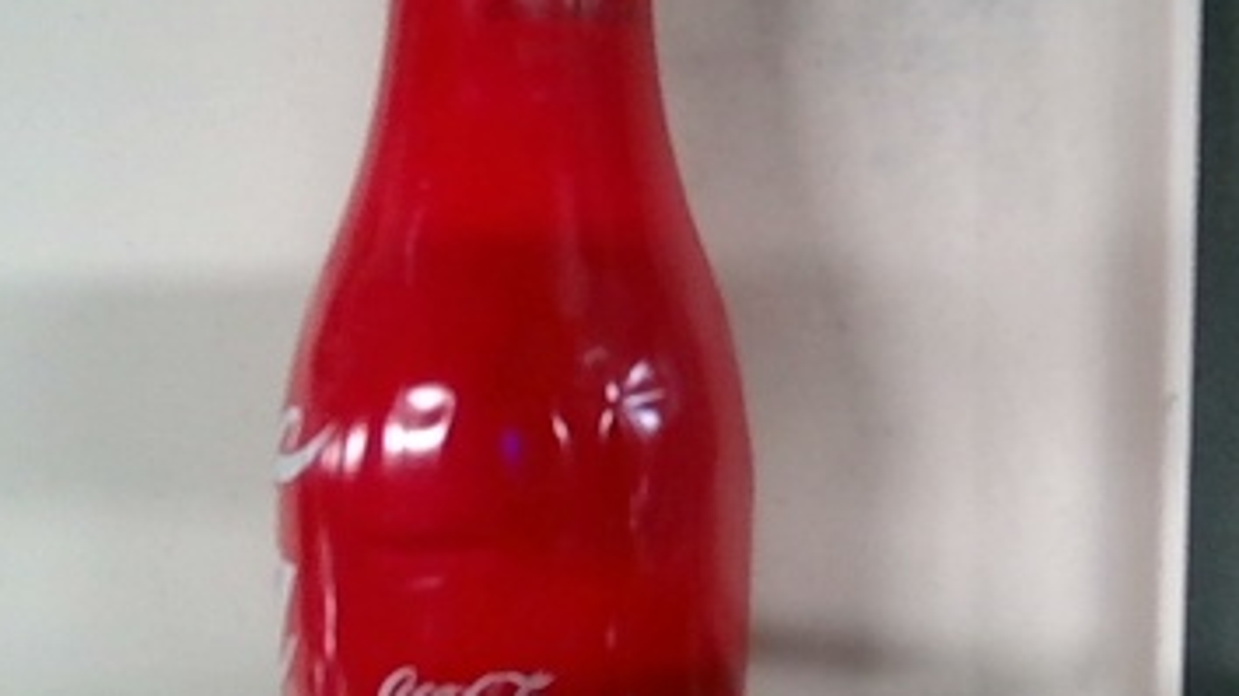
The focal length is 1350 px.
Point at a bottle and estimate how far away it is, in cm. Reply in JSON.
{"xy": [512, 456], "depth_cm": 12.7}
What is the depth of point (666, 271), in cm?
13.9
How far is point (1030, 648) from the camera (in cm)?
17.7
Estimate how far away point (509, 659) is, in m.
0.127
